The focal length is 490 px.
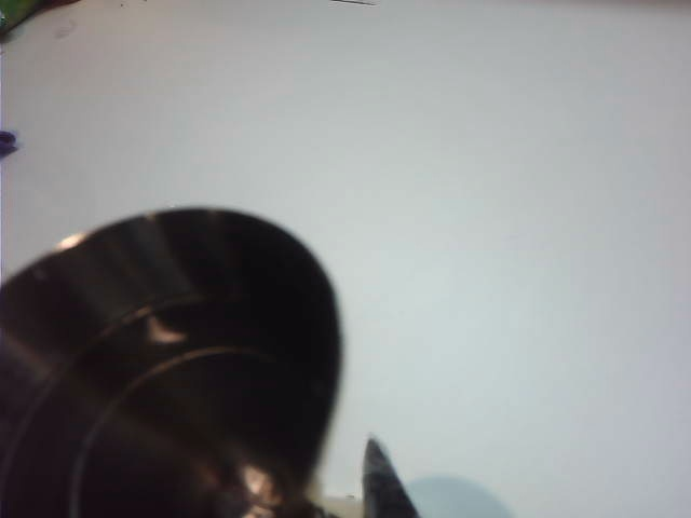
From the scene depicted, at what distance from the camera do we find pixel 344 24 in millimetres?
400

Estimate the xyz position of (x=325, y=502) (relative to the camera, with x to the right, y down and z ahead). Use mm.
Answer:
(-8, 75, 151)

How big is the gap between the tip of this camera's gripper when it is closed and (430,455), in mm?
73

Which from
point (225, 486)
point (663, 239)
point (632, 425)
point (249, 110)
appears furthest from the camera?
point (249, 110)

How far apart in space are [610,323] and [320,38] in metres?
0.316

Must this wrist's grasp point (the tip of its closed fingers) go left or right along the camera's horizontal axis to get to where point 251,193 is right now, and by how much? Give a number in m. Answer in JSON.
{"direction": "left", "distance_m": 0.047}

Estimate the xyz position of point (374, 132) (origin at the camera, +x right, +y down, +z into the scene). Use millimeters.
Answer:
(13, -73, 287)

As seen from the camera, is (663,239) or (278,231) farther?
(278,231)

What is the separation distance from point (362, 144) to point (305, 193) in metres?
0.048

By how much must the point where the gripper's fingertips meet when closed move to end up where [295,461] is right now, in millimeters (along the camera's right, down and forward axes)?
(-10, 30, 66)

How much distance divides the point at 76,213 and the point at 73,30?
0.358 meters

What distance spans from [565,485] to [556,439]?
0.044ft

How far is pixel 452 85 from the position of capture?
0.994ft

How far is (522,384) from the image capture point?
0.165 meters

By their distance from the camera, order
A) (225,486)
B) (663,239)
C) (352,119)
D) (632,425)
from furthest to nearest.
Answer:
(352,119), (663,239), (632,425), (225,486)

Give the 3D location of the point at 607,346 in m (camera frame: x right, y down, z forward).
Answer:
(0.087, 0.031, 0.168)

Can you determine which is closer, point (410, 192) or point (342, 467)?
point (342, 467)

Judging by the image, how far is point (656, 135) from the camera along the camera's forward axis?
0.235 meters

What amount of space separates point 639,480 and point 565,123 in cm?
17.9

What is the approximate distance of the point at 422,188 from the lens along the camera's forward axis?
244mm

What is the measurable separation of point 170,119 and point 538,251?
0.888ft

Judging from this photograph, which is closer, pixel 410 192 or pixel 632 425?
pixel 632 425

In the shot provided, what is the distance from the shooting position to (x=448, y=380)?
0.172m

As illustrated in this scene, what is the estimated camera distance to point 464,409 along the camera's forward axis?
164mm

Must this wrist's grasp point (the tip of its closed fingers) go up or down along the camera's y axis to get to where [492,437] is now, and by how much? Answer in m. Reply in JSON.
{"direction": "down", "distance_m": 0.020}

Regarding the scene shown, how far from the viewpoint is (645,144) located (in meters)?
0.233

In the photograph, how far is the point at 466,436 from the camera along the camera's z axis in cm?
15.8
